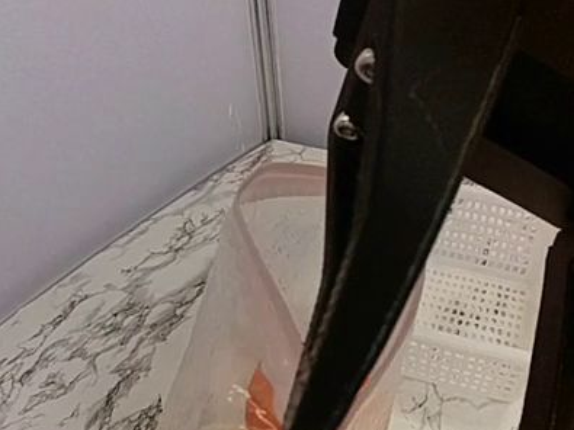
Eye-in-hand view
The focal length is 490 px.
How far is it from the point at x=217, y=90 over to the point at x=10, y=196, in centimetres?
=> Just about 43.1cm.
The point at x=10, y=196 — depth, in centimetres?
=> Its depth is about 58.4cm.
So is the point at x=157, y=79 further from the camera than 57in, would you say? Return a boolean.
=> false
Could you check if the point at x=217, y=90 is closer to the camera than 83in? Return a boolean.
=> true
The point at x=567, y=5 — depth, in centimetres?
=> Roughly 6.4cm from the viewpoint.
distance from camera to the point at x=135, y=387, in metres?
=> 0.478m from the camera.
